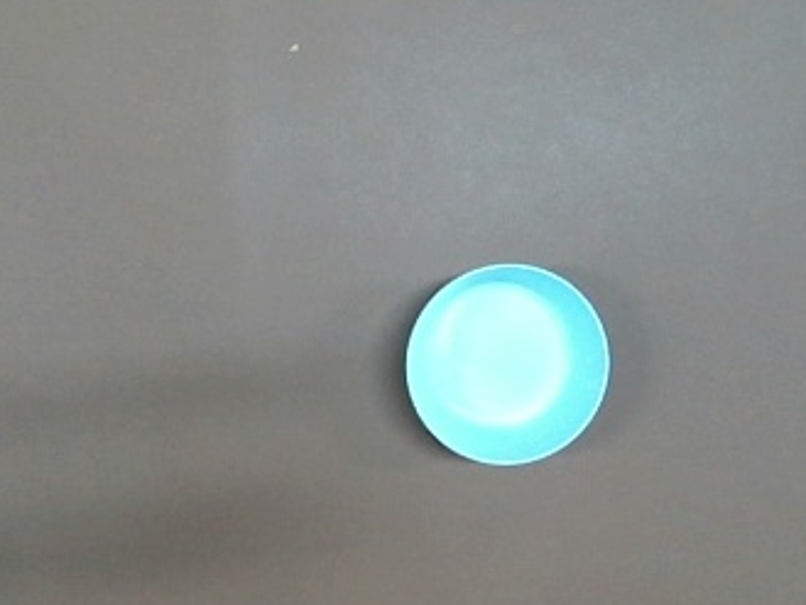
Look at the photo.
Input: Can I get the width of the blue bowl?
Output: 12.2 centimeters.
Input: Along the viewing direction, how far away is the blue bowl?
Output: 59.8 centimeters.
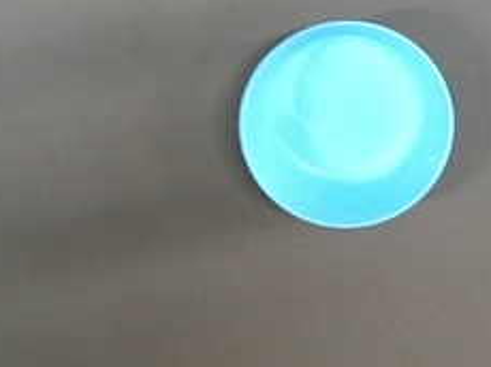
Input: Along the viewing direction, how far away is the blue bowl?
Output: 50.3 centimeters.
